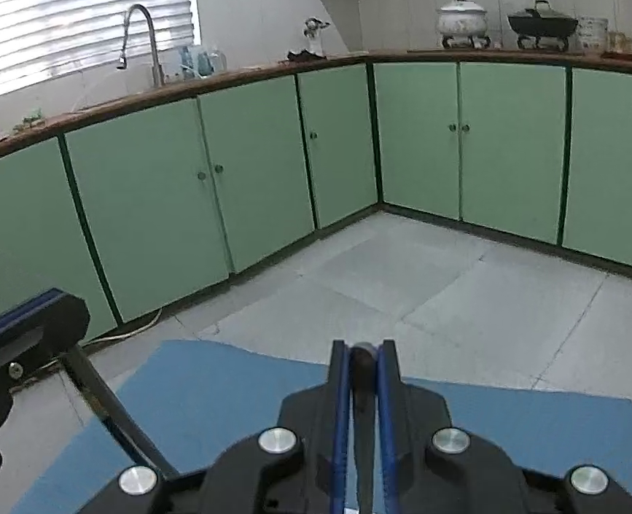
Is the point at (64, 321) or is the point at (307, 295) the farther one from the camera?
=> The point at (307, 295).
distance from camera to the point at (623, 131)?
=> It's 118 cm away.
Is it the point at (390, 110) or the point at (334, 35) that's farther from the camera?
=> Looks like the point at (334, 35).
